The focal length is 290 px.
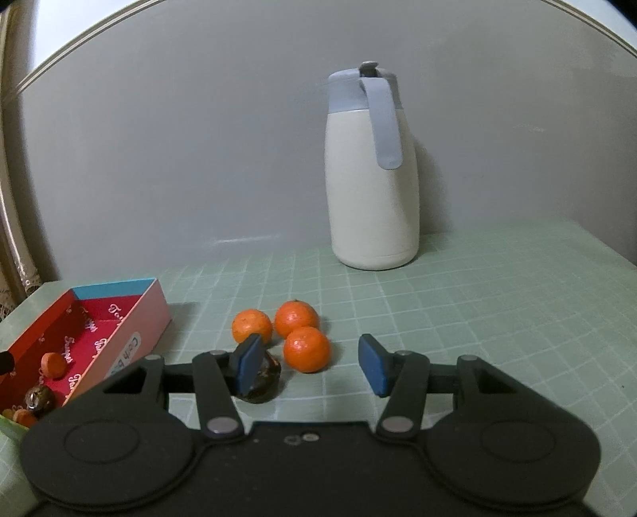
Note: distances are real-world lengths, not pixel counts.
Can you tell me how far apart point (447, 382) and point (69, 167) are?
733 millimetres

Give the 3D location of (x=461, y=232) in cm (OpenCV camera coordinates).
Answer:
(27.1, -7.0, 48.2)

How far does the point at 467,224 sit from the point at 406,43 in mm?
341

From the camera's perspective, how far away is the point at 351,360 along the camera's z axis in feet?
0.820

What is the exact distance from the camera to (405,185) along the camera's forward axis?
1.122ft

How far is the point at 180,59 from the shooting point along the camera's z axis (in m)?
0.380

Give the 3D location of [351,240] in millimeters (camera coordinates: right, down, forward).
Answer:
(54, -40, 384)

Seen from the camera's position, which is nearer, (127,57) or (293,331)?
(293,331)

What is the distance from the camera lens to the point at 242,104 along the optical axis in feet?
1.384

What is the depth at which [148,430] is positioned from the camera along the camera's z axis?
0.162ft

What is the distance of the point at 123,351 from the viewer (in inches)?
9.06

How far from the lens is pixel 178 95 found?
1.350 ft

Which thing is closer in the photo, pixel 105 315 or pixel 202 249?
pixel 105 315

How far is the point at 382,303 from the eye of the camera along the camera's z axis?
323 mm

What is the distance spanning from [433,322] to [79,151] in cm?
70.5

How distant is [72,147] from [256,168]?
1.423 ft

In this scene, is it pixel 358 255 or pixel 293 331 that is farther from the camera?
pixel 358 255

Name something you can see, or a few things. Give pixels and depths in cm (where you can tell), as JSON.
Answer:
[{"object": "green grid cloth", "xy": [478, 302], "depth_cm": 29.3}, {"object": "box", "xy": [131, 334], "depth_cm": 24.8}, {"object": "dark brown fruit", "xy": [263, 377]}]
